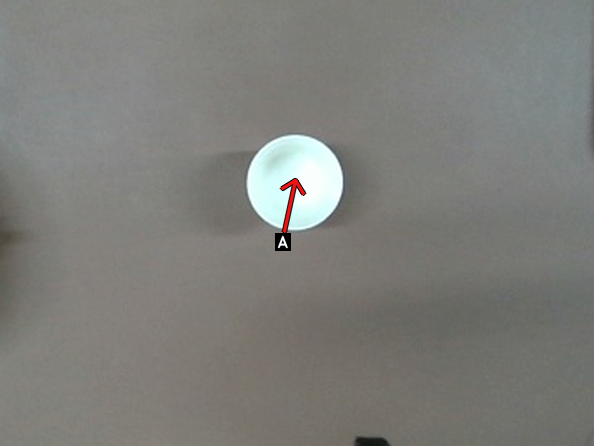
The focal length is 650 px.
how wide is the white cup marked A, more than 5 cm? yes
